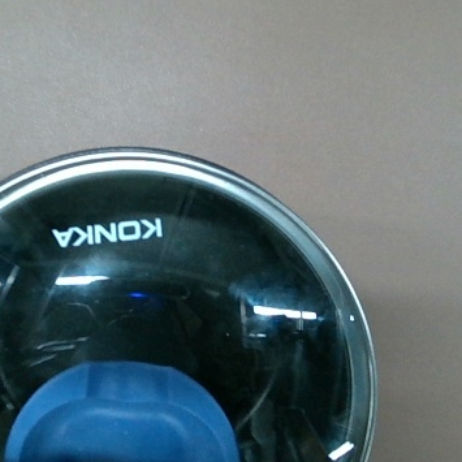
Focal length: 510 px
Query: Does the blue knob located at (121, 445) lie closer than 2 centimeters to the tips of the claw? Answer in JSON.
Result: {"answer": false}
